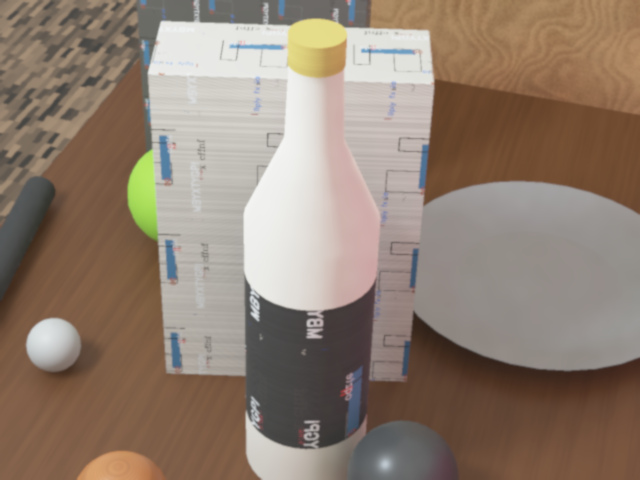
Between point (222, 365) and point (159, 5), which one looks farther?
point (159, 5)

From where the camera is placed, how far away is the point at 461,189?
1.039 metres

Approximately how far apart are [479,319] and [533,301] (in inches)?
1.87

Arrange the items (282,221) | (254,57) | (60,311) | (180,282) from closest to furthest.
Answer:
(282,221)
(254,57)
(180,282)
(60,311)

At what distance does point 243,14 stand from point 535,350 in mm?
322

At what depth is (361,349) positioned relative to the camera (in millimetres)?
754

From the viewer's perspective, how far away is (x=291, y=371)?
746 mm

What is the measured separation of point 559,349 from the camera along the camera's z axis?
0.904m

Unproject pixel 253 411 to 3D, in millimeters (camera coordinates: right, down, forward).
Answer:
(-40, 104, 789)

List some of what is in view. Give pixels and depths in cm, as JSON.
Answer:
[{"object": "bottle", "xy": [309, 278], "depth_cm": 70.2}]

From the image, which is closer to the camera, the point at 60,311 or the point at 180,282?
the point at 180,282

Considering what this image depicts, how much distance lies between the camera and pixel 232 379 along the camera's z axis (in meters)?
0.886

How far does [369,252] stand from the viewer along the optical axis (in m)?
0.713

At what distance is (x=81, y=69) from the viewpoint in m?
2.508

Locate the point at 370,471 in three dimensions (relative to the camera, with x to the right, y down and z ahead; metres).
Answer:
(0.029, 0.134, 0.751)

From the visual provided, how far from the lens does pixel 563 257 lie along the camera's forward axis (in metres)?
0.996

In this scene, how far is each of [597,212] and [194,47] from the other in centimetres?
40.0

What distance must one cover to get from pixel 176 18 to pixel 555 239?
13.26 inches
